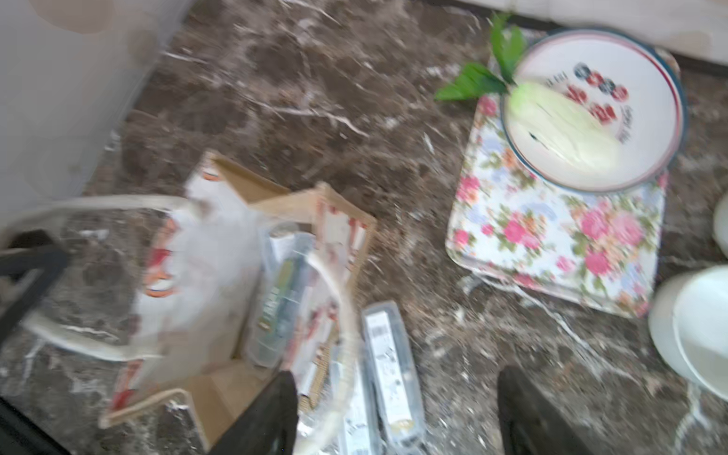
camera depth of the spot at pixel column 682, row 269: 31 centimeters
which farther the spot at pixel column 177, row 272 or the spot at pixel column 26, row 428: the spot at pixel column 26, row 428
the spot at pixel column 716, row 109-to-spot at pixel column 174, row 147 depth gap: 18 centimeters
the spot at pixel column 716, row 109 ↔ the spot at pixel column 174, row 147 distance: 72 centimeters
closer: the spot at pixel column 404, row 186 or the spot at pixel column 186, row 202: the spot at pixel column 186, row 202
